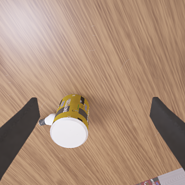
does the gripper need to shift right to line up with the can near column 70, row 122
No
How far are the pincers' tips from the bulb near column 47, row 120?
28.4 cm
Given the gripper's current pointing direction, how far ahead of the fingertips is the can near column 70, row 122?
12.0 cm
